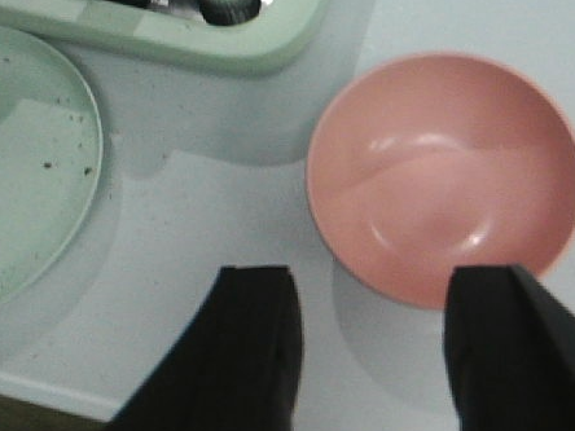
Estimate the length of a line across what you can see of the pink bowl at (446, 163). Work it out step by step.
True span ~ 13.3 cm
Opposite edges: (315, 218), (571, 132)
Apparent span = sqrt((571 - 315)**2 + (218 - 132)**2) = 270 px
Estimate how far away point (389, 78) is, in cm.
33.0
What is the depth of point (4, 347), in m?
0.336
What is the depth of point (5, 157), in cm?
37.1
